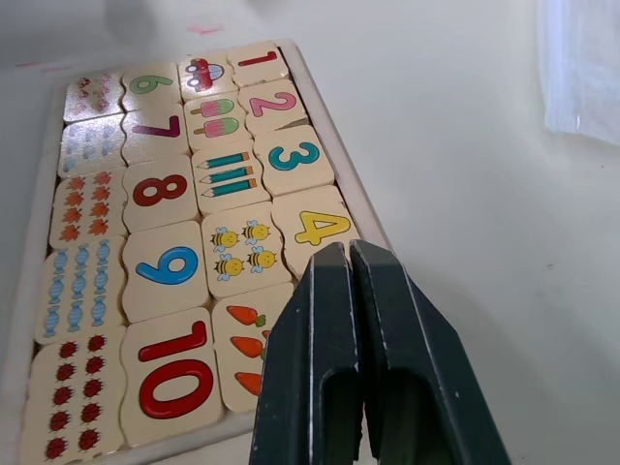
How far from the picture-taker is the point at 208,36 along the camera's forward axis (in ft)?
0.733

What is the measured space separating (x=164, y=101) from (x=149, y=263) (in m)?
0.091

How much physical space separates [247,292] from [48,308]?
6.7 centimetres

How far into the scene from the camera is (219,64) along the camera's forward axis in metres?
0.199

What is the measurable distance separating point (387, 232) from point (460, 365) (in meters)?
0.081

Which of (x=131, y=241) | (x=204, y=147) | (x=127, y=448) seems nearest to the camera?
(x=127, y=448)

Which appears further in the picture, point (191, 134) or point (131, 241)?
point (191, 134)

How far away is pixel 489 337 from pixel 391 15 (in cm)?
19.5

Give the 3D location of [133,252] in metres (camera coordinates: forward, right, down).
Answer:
(0.135, -0.063, 0.008)

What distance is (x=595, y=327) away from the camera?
11.8 cm

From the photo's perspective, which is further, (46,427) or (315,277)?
(46,427)

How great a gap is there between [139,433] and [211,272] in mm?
50

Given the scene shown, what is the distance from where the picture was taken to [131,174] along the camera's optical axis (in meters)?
0.156

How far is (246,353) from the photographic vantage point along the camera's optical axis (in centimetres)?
11.3

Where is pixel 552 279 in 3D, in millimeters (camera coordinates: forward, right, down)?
(128, 82, 17)

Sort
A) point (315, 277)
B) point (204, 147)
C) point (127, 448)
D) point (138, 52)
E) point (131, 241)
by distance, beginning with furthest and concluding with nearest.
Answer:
point (138, 52) → point (204, 147) → point (131, 241) → point (127, 448) → point (315, 277)

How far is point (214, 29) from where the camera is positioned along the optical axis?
0.227m

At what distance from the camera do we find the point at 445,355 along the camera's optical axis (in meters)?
0.063

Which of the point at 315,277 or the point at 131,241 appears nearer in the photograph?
the point at 315,277

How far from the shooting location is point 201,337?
0.116 m

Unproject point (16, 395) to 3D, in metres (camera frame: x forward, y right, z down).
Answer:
(0.111, -0.086, 0.048)

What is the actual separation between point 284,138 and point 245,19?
114 mm

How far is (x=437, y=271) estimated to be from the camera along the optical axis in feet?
0.430
